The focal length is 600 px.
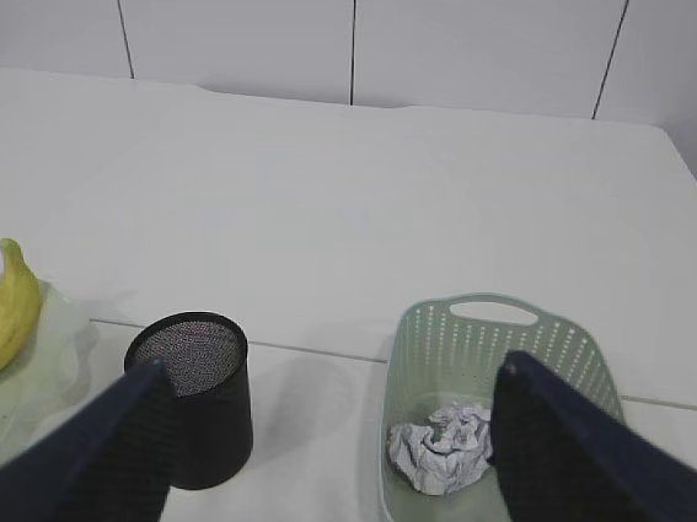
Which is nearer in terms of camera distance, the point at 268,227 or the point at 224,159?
the point at 268,227

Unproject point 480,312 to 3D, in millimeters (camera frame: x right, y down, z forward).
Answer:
(129, 50, 596)

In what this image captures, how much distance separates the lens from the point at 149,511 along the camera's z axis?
10.4 cm

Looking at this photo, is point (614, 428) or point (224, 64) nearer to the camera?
point (614, 428)

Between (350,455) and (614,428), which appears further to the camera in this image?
(350,455)

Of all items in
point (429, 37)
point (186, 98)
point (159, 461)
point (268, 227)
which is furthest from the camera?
point (186, 98)

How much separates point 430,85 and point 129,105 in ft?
1.66

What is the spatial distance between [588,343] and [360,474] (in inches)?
7.82

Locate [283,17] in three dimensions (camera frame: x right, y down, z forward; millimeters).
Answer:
(-105, -393, 967)

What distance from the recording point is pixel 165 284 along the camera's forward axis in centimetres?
64.2

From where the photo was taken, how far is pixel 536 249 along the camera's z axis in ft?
2.30

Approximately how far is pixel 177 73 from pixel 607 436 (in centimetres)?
110.0

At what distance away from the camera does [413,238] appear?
2.350ft

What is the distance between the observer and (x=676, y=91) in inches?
36.37

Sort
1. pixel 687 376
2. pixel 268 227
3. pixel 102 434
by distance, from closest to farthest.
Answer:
pixel 102 434 < pixel 687 376 < pixel 268 227

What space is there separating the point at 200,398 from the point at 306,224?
37.2cm

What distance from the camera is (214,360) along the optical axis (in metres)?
0.46

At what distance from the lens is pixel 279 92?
3.447 feet

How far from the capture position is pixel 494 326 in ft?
1.61

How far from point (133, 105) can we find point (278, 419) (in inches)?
28.14

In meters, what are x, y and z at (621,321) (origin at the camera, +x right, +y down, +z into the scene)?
(0.270, 0.059, 0.610)

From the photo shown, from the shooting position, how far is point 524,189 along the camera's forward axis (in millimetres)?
809

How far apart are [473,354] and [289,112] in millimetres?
619
